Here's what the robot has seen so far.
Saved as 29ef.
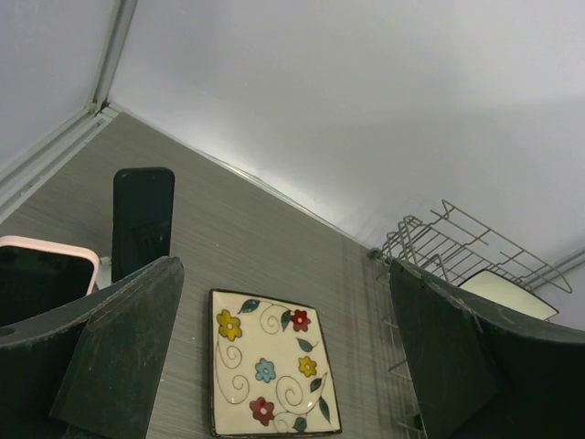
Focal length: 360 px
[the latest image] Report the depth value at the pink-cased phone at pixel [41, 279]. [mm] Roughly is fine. 284
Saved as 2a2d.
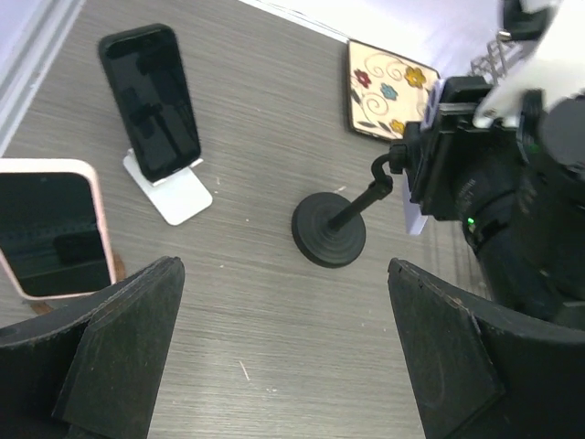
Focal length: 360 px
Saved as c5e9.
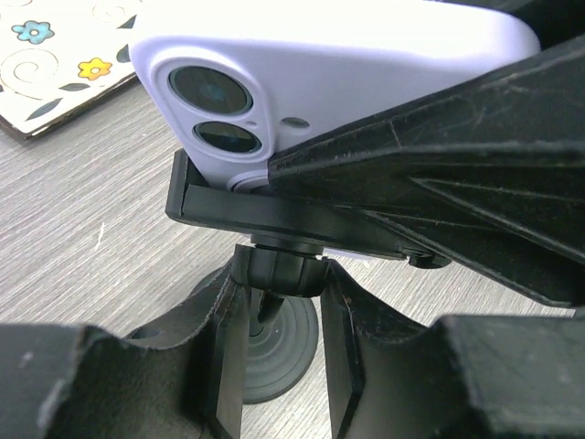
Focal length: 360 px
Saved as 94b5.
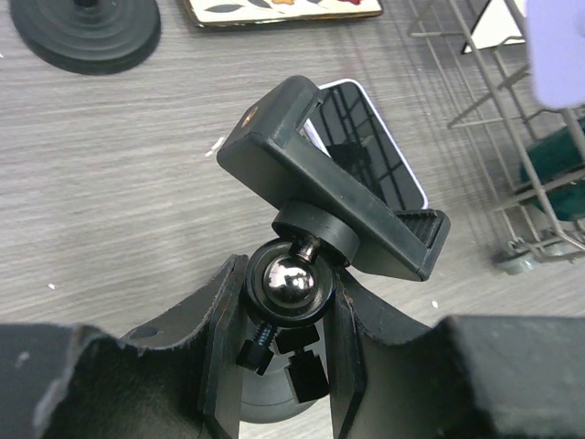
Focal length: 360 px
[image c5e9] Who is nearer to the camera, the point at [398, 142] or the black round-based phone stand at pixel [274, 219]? point at [398, 142]
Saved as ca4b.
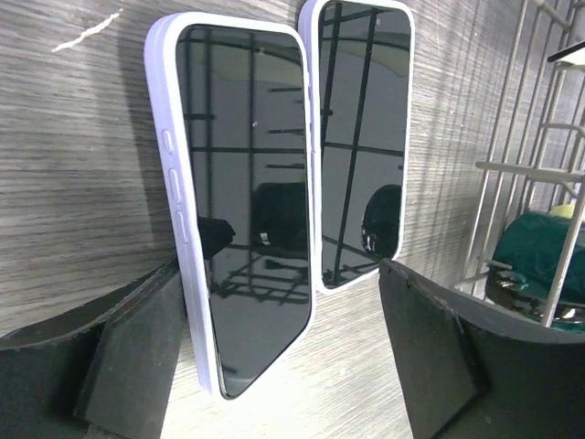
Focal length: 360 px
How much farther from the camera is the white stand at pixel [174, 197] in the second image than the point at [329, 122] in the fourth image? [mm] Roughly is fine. 114
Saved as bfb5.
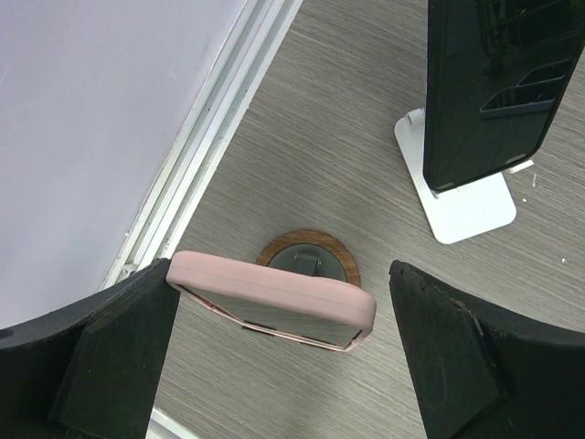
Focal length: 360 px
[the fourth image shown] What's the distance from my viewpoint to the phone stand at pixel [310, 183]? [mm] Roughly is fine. 95
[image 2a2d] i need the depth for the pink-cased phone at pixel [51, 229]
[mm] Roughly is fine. 262
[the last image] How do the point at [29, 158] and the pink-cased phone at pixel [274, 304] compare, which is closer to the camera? pink-cased phone at pixel [274, 304]
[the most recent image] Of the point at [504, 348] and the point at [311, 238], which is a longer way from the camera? point at [311, 238]
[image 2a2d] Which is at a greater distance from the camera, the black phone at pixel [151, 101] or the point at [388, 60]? point at [388, 60]
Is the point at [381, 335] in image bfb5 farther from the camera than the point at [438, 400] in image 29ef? yes
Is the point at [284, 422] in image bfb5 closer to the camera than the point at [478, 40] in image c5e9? no
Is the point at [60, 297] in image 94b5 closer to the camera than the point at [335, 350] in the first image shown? yes
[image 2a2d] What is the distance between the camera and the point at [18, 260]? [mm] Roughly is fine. 275
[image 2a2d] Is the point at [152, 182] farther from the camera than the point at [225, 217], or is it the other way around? point at [225, 217]
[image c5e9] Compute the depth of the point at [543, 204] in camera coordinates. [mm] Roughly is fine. 65
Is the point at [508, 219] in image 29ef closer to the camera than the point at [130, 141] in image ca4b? no
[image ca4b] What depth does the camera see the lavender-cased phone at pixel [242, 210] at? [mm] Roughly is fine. 142
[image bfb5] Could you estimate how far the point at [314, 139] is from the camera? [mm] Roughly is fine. 312
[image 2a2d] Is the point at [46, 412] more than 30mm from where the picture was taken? yes
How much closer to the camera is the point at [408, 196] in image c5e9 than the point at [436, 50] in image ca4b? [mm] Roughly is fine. 152
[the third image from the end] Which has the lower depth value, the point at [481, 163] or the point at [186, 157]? point at [186, 157]
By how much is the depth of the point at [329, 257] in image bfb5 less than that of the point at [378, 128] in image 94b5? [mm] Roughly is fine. 52
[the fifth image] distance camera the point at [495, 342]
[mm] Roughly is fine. 66
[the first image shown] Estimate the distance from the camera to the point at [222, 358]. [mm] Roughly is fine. 501
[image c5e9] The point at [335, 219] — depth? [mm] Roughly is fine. 107
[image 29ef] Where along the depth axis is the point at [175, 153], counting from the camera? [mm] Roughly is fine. 749
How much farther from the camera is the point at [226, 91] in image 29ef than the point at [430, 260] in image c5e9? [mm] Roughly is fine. 631
